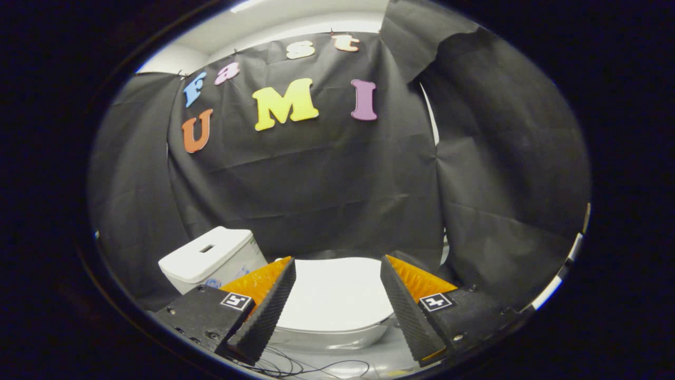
the spot at (382, 103) depth - 34 in
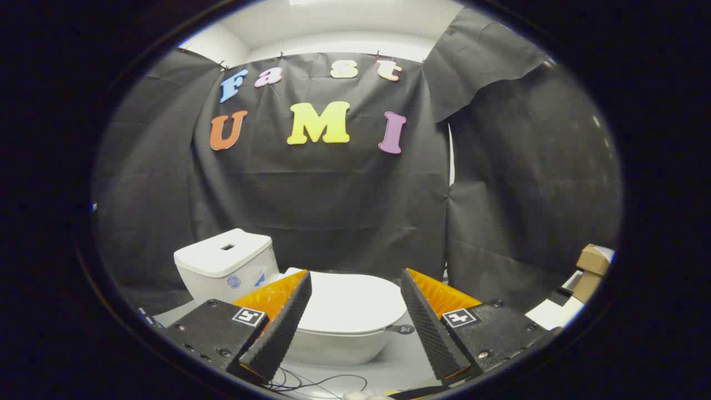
the spot at (346, 198) depth - 44 in
